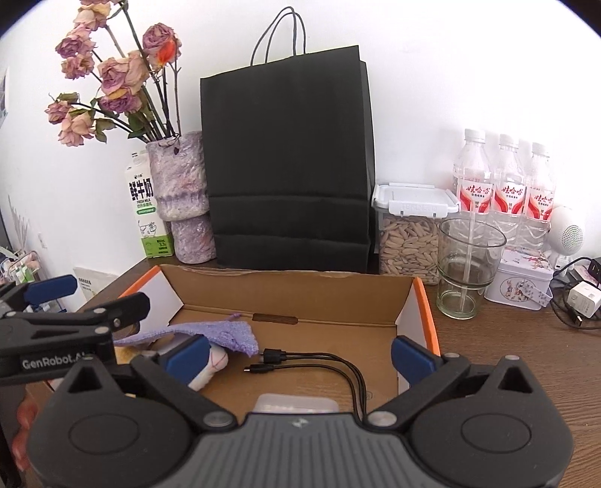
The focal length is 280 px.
how far away is the flowers at pixel (109, 75) from the camera in this shot
(Unit: inches) Number only. -> 9.7
Is point (440, 111) in excess of 30 inches from the lens? -> No
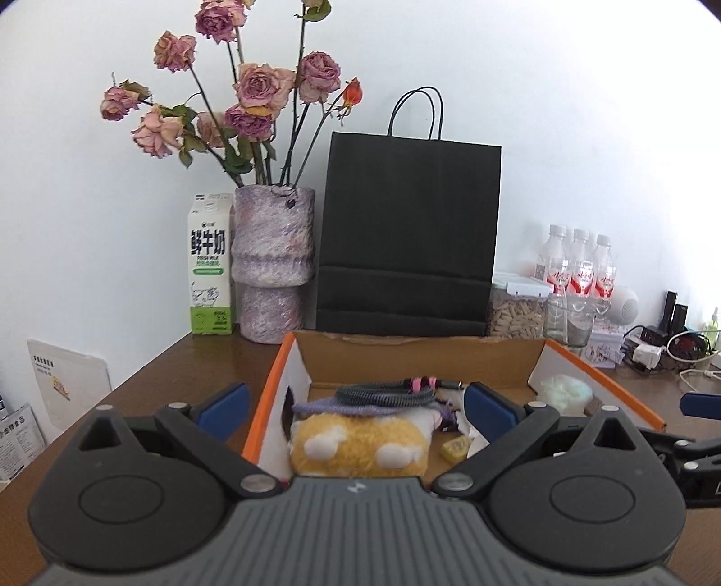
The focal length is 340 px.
how far away is the plush toy at pixel (360, 443) from the camera in this shot
(Unit: inches) Number only. -> 8.4
Is the cardboard box at pixel (405, 358) in excess of 10 inches from the lens? -> Yes
